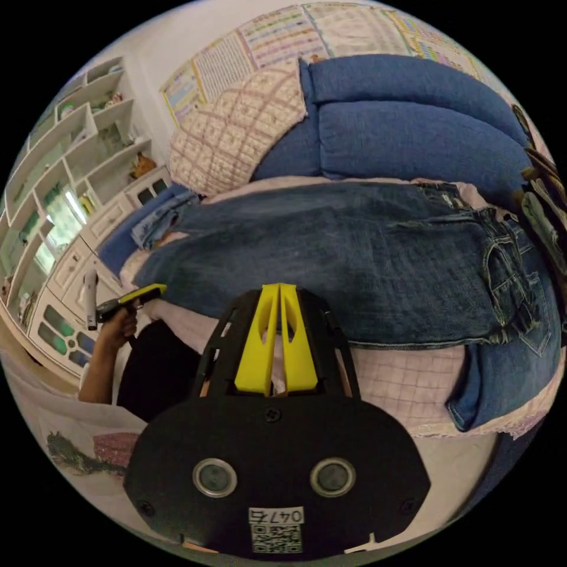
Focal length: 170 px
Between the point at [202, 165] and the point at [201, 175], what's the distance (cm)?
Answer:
7.1
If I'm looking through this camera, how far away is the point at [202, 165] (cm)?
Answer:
87.6
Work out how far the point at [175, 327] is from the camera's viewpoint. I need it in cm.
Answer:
40.0
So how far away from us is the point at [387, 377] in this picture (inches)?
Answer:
8.3
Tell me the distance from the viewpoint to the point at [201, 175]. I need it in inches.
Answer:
36.4
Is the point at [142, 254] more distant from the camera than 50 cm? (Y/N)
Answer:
Y
